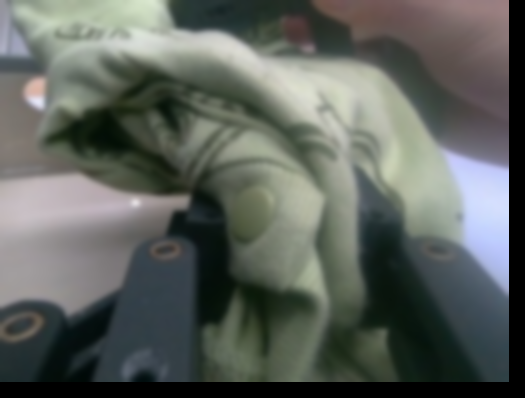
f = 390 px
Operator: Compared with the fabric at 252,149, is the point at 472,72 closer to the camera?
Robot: no
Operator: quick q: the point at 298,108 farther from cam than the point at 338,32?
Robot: no
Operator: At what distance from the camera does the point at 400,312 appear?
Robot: 7.9 centimetres.
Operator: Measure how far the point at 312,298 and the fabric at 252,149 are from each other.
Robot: They're about 3.3 centimetres apart.
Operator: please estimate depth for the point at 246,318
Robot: Somewhere near 8.5 centimetres.
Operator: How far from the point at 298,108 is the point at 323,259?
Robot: roughly 3.2 centimetres
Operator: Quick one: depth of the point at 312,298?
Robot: 7.6 centimetres.
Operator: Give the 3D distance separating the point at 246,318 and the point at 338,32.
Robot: About 15.2 centimetres apart.
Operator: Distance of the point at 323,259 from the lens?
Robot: That's 8.2 centimetres.
